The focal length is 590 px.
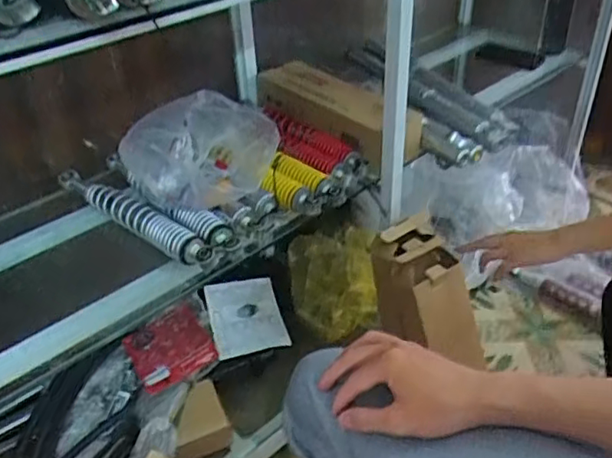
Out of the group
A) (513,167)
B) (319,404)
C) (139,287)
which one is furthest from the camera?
(513,167)

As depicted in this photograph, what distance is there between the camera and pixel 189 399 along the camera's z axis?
95.3 centimetres

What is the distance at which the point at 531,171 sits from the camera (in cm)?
126.2

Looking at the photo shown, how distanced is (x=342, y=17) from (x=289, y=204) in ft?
1.060

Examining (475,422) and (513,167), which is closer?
(475,422)

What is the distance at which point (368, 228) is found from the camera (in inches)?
46.71

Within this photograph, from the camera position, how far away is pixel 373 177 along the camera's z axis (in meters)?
0.926

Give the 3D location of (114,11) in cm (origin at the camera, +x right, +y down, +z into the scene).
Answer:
(-17.3, -19.7, 53.2)

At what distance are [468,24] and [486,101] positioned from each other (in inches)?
13.78

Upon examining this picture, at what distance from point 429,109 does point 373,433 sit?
0.629 m

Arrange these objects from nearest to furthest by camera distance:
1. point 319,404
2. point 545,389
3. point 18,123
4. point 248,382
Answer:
point 545,389
point 319,404
point 18,123
point 248,382

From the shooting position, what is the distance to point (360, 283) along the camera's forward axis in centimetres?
112.7

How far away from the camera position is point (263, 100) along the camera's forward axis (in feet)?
3.547

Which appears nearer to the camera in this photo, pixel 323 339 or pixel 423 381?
pixel 423 381

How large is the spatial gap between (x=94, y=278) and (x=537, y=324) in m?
0.891

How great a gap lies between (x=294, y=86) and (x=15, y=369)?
0.575 meters

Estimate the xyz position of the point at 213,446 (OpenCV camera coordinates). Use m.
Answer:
(-0.152, 0.358, 0.967)

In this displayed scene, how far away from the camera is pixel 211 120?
0.835 metres

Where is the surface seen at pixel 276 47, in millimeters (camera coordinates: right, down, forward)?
(-53, -328, 1060)

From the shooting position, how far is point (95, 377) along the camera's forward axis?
3.312 feet

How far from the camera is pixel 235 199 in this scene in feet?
2.622

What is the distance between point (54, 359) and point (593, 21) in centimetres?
209.2

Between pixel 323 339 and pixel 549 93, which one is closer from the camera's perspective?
pixel 323 339
